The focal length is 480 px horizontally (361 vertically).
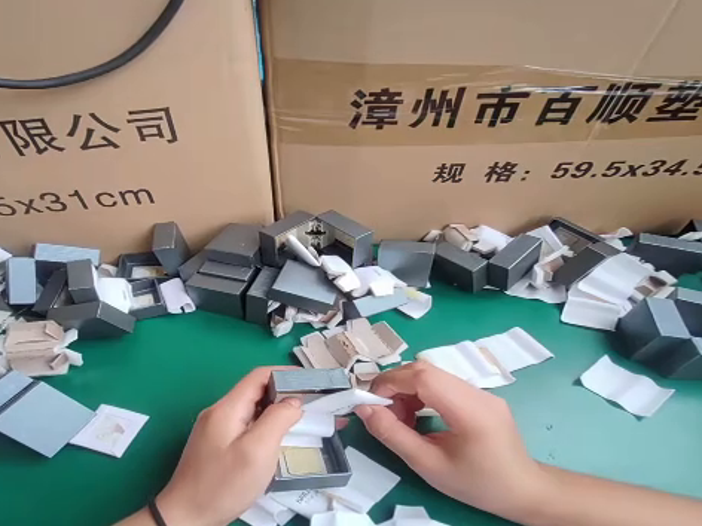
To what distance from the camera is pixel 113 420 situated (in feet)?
1.01

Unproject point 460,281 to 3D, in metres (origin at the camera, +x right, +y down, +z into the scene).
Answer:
(0.099, 0.025, 0.461)

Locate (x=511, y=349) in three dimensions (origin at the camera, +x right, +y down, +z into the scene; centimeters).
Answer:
(12.6, 9.4, 39.4)

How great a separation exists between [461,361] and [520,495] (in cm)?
13.8

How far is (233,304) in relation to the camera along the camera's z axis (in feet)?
1.33

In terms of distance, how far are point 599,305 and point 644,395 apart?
0.347 feet

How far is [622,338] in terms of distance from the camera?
42.0 centimetres

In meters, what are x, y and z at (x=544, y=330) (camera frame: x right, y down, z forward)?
(0.165, 0.079, 0.434)

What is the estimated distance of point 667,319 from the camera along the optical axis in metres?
0.38

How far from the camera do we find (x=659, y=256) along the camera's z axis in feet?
1.59

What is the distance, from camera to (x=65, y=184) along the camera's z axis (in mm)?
363

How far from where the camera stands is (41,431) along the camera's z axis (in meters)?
0.28

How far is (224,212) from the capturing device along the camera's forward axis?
431 mm

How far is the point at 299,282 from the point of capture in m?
0.38

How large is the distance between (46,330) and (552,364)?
1.287 ft

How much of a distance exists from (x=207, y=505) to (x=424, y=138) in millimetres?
365

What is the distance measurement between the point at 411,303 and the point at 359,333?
5.7 cm

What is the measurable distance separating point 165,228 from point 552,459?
1.251 feet
